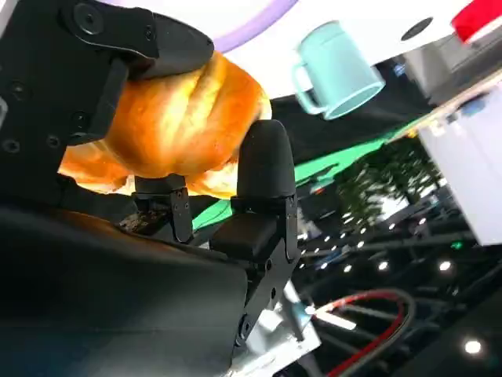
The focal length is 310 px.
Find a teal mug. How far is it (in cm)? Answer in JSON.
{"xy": [343, 80], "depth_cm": 35.2}
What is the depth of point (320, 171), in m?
1.132
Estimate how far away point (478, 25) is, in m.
0.523
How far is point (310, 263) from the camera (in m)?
4.674
